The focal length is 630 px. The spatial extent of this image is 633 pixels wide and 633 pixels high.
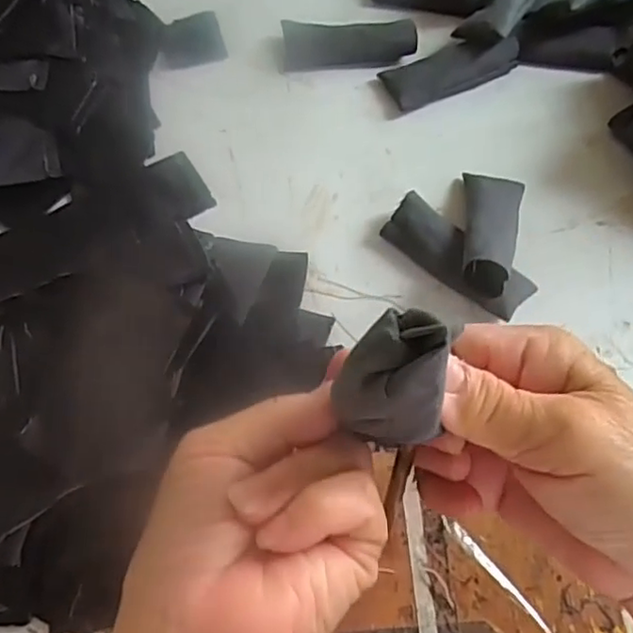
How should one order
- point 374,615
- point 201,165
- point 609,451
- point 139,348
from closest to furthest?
point 609,451 → point 374,615 → point 139,348 → point 201,165

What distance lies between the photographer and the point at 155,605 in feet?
0.573

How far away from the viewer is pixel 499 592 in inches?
13.06

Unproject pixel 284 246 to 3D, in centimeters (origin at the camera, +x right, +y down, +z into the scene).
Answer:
(-2.3, -4.9, 43.8)

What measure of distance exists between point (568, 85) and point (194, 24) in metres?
0.316

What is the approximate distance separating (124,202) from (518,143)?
293mm

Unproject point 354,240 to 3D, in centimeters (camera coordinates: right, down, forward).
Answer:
(2.7, -5.3, 44.5)

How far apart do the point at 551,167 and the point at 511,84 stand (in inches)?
3.59

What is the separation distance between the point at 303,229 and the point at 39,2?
27.3 centimetres

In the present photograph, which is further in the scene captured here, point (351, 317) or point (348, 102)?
point (348, 102)

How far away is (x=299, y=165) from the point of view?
0.476 meters

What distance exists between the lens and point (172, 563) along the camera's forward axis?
179 mm

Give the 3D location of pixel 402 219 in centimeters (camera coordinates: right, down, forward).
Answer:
(5.9, -6.6, 43.0)

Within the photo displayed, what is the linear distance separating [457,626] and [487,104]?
37.0 centimetres

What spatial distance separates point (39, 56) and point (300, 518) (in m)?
0.429

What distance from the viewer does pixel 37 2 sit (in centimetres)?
48.4

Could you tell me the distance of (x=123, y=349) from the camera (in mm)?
369

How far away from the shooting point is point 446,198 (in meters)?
0.458

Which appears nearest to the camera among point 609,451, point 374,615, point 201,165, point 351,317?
point 609,451

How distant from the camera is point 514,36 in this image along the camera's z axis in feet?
1.634

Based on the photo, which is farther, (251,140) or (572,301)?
(251,140)

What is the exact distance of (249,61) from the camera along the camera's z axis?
1.716 ft

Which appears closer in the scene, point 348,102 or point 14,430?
point 14,430
